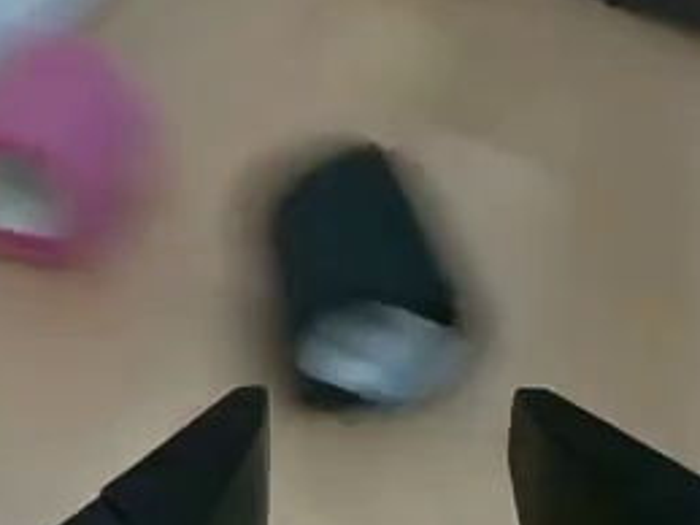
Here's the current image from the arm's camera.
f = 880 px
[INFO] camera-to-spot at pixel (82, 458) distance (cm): 22.6
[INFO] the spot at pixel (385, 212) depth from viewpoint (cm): 22.2
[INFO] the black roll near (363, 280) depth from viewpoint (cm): 20.6
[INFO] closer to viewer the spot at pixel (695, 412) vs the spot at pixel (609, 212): spot at pixel (695, 412)
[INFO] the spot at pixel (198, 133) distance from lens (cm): 32.4
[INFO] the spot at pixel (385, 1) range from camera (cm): 40.5
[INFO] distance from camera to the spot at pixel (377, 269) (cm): 20.8
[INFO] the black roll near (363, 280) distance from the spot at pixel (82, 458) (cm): 9.0
